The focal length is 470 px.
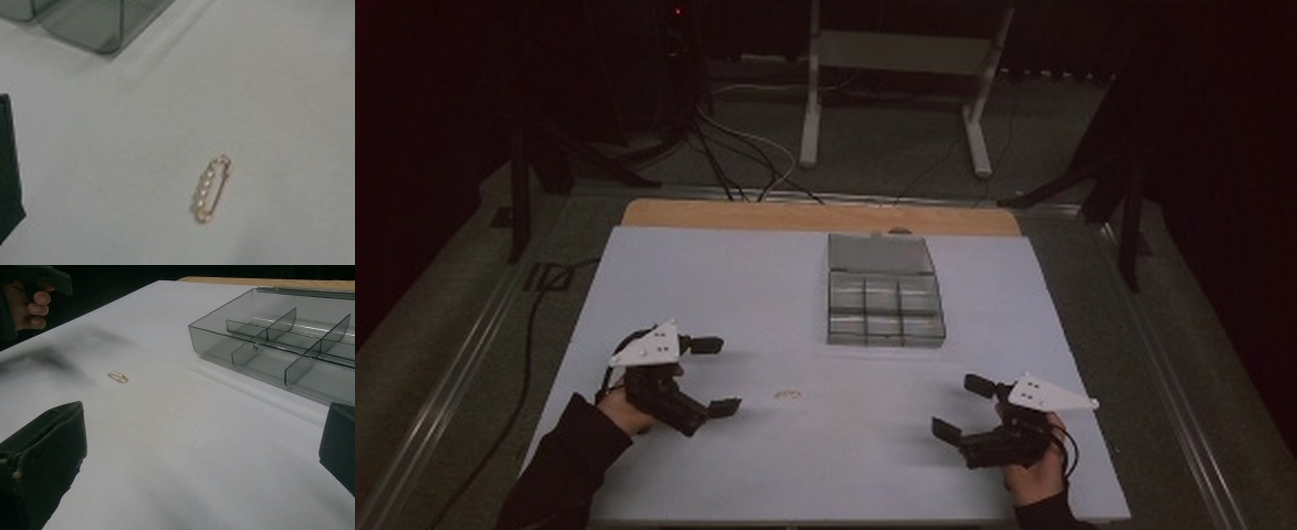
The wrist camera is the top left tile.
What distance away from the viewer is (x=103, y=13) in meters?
0.26

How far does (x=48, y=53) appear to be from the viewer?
28.0 centimetres

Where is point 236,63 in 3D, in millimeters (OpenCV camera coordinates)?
(37, -43, 289)

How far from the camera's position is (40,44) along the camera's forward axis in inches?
11.25

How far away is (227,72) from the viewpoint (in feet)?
0.93

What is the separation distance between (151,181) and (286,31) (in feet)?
0.52

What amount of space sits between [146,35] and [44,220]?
14.3 cm

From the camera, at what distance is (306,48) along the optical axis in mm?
306

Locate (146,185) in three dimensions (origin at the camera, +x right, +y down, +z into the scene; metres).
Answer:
(-0.014, 0.024, 0.221)

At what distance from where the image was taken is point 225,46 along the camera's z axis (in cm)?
30.0

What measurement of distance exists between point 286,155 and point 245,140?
0.02 metres

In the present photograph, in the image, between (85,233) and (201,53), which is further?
(201,53)

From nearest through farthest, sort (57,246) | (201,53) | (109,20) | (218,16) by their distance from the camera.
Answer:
(57,246) < (109,20) < (201,53) < (218,16)

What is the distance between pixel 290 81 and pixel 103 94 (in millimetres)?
111

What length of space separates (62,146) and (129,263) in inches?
2.76

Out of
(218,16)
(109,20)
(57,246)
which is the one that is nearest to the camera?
(57,246)

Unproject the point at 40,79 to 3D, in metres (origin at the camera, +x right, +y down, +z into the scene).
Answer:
(-0.076, -0.030, 0.265)

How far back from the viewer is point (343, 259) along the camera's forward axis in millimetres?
203

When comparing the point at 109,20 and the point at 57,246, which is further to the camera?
the point at 109,20

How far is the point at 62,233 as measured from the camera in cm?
20.2

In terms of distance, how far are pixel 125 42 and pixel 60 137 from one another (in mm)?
79

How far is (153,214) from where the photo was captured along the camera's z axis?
0.21m

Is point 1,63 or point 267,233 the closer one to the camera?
point 267,233
